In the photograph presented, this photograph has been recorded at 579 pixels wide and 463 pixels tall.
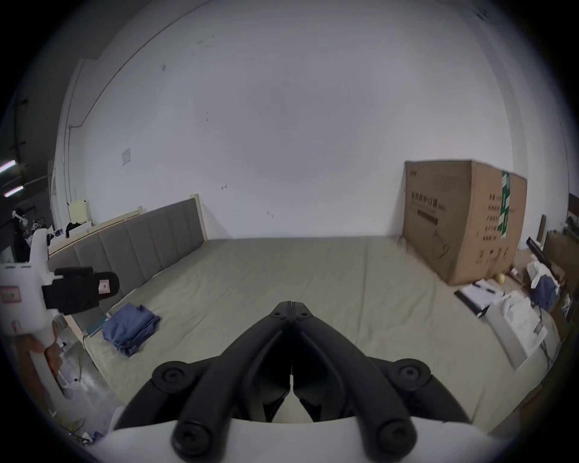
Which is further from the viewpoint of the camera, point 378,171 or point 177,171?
point 177,171

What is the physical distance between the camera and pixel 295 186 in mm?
1071

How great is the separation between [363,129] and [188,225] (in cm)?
133.2

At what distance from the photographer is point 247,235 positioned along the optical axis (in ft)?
4.11

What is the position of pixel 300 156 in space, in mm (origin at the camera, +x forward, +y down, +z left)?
(1001, -467, -68)

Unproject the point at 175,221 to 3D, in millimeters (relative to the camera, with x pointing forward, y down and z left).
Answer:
(978, -67, 752)

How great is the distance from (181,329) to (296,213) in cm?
91.7

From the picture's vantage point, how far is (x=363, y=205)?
1.03m

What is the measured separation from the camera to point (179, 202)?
103.7 centimetres

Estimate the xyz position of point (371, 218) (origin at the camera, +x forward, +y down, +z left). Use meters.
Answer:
(1.044, -0.088, -0.536)

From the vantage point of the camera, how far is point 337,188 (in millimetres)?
1025

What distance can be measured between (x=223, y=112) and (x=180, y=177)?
633 millimetres

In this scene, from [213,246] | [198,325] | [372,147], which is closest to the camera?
[198,325]

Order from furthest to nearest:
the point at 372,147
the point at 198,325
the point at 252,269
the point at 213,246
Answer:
the point at 213,246 > the point at 372,147 > the point at 252,269 > the point at 198,325

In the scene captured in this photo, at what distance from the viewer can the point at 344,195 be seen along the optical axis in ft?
3.38

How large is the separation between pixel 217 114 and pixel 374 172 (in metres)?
1.15

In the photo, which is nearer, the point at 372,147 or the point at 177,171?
the point at 372,147

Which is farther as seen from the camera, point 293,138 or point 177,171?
point 177,171

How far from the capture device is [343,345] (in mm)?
61

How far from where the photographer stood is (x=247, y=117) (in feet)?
3.15

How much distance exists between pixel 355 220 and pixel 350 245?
0.20 metres

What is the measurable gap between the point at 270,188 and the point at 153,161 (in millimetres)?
1224

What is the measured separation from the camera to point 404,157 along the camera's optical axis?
86.5 centimetres
